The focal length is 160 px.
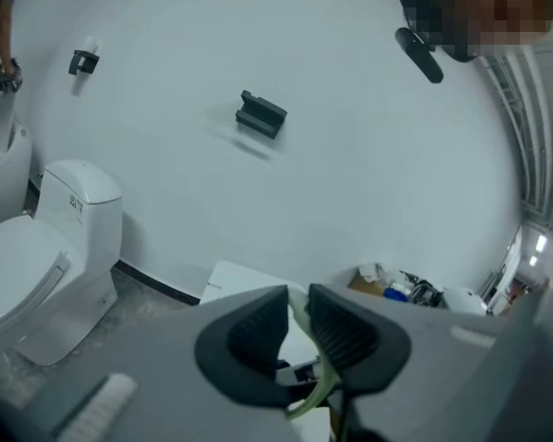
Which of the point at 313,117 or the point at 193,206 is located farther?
the point at 193,206

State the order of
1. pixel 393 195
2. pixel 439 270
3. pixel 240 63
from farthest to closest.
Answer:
pixel 439 270, pixel 393 195, pixel 240 63

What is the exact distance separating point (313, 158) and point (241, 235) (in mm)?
469

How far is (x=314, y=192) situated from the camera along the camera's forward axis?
2.209 ft

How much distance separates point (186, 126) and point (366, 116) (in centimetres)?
77.5

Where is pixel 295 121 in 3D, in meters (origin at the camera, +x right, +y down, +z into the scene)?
(0.068, -0.399, 0.565)

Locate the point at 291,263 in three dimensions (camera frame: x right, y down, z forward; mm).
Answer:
(77, 217, 806)

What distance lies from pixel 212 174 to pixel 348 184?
593mm

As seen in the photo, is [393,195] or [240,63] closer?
[240,63]

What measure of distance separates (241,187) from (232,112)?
0.31 m

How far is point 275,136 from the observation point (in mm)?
588

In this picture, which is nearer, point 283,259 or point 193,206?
point 193,206

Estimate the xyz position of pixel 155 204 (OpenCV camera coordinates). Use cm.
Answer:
(-58.3, -6.9, 68.5)

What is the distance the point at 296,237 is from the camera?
0.75m

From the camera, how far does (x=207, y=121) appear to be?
0.56 meters

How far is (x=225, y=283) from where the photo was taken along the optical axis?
1.852 feet

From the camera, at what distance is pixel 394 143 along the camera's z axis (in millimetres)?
582

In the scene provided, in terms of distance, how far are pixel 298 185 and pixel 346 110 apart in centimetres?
38.7

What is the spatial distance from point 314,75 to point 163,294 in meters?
1.41

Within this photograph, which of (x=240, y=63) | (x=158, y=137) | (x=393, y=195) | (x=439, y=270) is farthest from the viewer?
(x=439, y=270)

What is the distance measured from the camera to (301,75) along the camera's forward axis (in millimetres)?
491

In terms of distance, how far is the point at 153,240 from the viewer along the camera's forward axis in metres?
0.75

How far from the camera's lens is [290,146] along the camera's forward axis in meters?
0.60
